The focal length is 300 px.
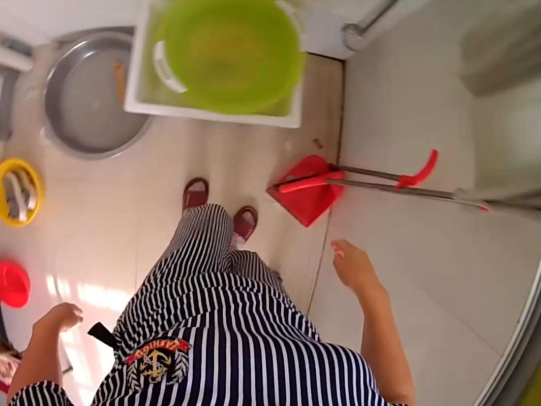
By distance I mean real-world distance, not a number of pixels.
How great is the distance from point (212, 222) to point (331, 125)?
2.550ft

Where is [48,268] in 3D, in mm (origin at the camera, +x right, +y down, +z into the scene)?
(-1085, 322, 1170)

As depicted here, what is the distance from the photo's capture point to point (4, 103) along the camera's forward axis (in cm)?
93.7

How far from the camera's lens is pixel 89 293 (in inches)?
49.06

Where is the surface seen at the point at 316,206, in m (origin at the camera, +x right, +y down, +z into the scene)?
(0.197, 0.014, 1.280)

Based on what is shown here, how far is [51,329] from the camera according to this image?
0.38m

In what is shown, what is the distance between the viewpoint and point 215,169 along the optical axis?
122.1 centimetres

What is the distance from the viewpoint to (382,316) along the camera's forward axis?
0.42 metres

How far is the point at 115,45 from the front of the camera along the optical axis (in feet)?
3.23

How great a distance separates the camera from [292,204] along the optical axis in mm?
1263

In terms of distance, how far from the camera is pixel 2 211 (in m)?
0.95

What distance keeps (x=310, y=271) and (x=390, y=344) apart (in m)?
0.96

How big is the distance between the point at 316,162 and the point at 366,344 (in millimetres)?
847

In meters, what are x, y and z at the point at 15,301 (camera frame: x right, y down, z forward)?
(-1.366, 0.548, 1.146)

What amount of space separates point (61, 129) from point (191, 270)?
3.049 feet

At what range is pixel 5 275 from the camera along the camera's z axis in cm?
112.0
